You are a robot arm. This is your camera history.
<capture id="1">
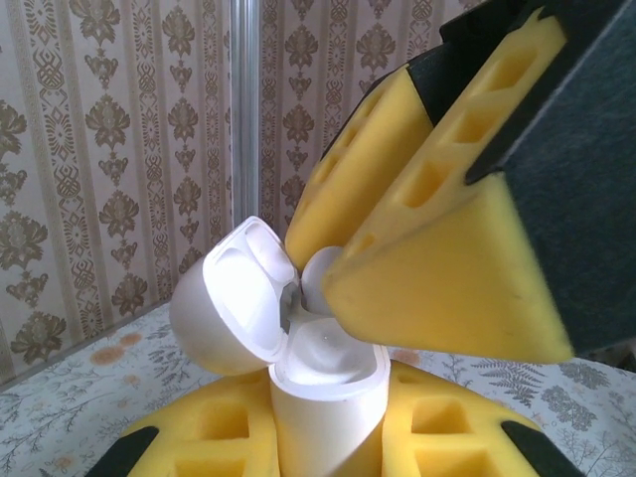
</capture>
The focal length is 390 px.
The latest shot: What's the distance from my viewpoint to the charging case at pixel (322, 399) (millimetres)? 58 millimeters.
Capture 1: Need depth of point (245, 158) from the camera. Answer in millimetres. 794 millimeters.
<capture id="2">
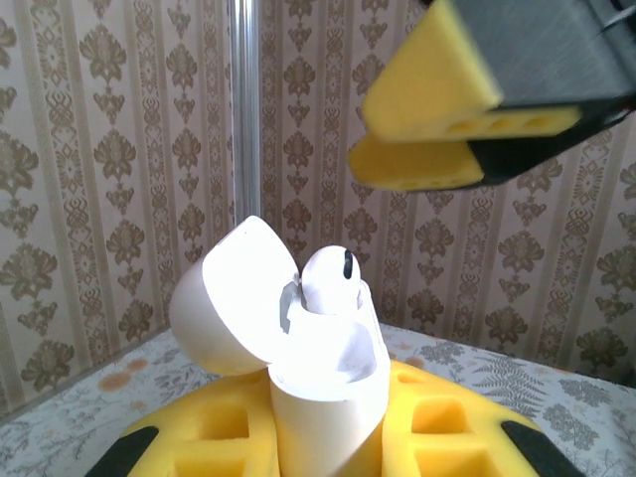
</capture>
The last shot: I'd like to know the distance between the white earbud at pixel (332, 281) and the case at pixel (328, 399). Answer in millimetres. 33 millimeters.
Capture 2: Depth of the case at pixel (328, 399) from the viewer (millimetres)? 58 millimeters.
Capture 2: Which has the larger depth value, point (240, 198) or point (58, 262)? Point (240, 198).
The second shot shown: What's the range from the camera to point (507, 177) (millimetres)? 181 millimeters.
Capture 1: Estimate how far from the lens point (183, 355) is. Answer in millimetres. 528 millimeters.
